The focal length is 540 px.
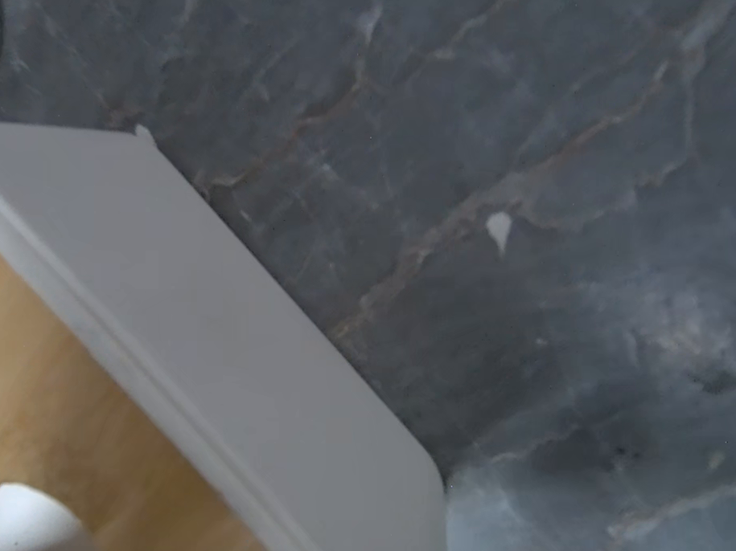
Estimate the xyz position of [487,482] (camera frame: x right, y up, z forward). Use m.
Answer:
(0.026, -0.045, 0.127)

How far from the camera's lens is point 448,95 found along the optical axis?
113 mm

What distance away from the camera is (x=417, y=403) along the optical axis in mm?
125

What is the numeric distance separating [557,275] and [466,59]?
4.3cm

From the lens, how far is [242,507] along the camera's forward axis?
0.229 feet

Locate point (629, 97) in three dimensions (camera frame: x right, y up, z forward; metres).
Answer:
(0.045, 0.029, 0.110)

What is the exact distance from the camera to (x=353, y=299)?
12.2cm

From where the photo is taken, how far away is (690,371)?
4.63 inches

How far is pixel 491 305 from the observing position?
0.12m

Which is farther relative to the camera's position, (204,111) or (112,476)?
(204,111)

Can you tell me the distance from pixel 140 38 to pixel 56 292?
71 millimetres

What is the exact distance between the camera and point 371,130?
11.5 centimetres

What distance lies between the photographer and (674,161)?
11.1 cm

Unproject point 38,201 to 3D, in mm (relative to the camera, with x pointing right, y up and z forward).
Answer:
(-48, 10, 73)

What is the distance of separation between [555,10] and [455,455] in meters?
0.09

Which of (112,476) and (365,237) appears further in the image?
(365,237)

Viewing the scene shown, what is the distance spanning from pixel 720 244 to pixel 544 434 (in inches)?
1.81

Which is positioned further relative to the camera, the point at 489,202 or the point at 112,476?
the point at 489,202

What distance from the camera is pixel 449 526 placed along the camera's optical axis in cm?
13.0

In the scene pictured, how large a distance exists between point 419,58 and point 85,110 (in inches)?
2.95

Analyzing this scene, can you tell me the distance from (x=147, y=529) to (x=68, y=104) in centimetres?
9.5
